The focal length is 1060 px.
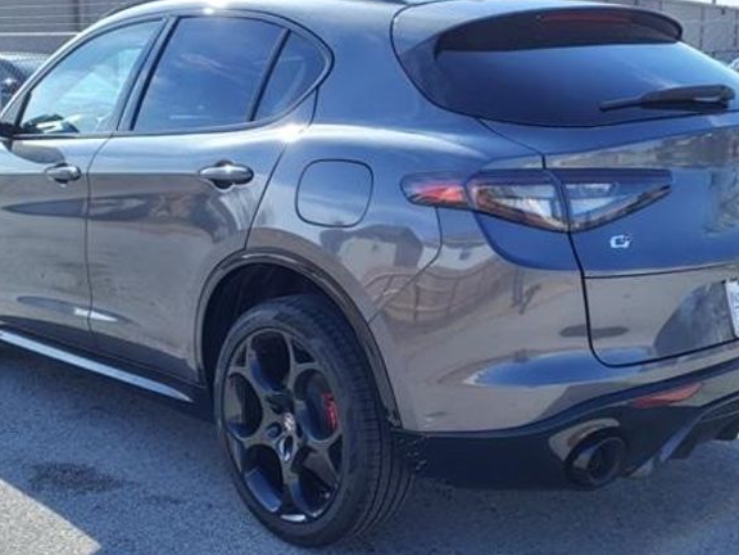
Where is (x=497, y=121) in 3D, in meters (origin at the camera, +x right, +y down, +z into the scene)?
(0.37, -0.45, 3.08)

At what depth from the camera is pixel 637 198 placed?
300cm

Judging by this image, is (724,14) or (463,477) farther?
(724,14)

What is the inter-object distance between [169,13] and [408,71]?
1375 millimetres

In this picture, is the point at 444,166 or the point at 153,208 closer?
the point at 444,166

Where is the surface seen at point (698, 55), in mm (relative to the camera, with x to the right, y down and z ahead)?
(1191, -801, 3836)

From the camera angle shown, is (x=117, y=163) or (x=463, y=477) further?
(x=117, y=163)

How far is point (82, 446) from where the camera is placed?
14.9 ft

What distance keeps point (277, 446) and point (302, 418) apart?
0.61 ft

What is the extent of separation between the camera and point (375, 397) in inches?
127

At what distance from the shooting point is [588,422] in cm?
291

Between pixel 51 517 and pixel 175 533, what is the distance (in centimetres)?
50

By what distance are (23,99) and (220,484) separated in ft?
6.89

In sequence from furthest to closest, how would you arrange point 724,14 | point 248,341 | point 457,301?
point 724,14
point 248,341
point 457,301

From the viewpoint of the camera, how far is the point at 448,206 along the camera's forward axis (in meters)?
2.95

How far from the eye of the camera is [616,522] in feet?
12.2

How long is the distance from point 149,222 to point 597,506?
1936 mm

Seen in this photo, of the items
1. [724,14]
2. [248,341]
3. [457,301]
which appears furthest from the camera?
[724,14]

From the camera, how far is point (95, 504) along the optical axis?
13.0 ft

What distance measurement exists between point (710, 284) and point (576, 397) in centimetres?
56

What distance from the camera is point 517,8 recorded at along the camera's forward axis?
3.51 meters

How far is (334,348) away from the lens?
325 centimetres

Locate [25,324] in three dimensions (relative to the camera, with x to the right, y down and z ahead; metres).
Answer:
(-1.57, 0.21, 4.82)
